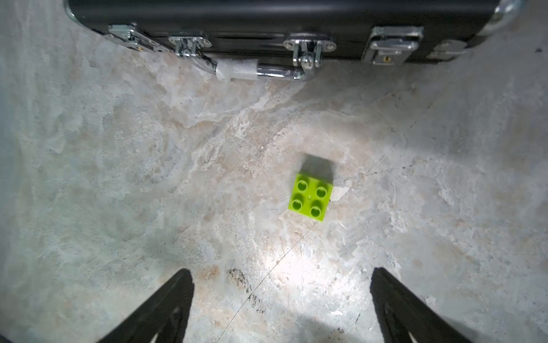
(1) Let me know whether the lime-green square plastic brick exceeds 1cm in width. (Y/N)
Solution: Y
